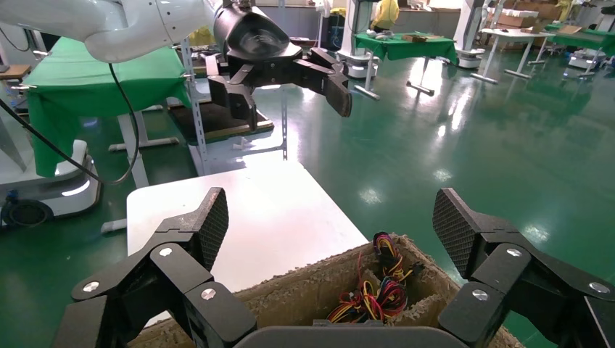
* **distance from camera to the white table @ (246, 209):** 0.95 m.
